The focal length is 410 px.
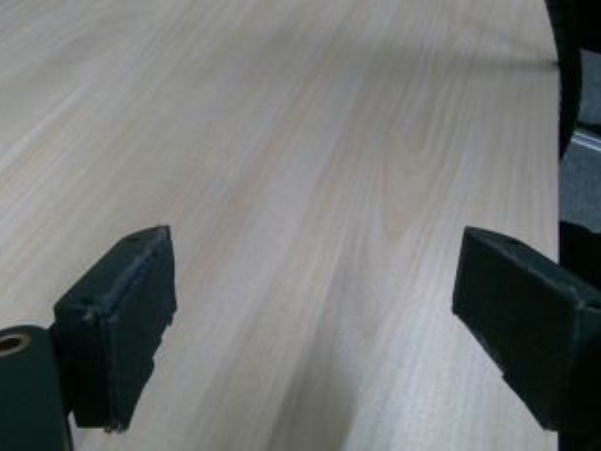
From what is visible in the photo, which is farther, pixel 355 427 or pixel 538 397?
pixel 355 427

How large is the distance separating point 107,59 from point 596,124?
1.46 metres

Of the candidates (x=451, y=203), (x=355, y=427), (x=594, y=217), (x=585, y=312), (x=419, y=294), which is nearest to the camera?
(x=585, y=312)

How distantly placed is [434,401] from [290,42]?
0.639ft

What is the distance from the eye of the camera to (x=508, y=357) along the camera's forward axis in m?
0.08

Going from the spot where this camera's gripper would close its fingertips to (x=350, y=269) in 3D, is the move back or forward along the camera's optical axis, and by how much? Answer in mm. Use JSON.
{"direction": "forward", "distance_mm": 45}

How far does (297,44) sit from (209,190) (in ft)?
0.38

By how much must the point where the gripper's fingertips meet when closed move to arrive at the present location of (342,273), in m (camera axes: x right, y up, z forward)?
(0.012, -0.011, 0.044)

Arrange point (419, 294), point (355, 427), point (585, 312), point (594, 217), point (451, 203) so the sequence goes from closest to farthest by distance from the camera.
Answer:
point (585, 312)
point (355, 427)
point (419, 294)
point (451, 203)
point (594, 217)

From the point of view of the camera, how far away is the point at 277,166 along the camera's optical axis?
0.595 feet

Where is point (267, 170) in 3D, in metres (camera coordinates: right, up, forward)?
(-0.015, 0.024, 0.179)

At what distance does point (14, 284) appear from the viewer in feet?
0.45

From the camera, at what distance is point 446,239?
6.84 inches

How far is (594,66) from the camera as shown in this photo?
1.44m

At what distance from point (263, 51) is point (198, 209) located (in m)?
0.11

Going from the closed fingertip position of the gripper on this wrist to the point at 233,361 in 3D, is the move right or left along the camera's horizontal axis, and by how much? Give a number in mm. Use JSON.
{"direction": "left", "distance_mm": 26}

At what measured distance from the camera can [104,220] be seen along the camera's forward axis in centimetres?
15.4

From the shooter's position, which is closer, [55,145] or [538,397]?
[538,397]

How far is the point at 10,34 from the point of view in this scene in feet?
0.67

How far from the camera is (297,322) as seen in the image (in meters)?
0.14

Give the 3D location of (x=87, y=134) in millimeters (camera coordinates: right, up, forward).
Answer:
(-95, 40, 176)

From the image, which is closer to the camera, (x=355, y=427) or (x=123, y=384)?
(x=123, y=384)

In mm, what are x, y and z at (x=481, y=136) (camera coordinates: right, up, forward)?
(92, 45, 212)

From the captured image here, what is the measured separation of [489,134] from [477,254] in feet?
0.48

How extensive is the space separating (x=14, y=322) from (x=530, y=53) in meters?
0.30

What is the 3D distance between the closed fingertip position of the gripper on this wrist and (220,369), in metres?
0.05

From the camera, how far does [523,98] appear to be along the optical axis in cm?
23.3
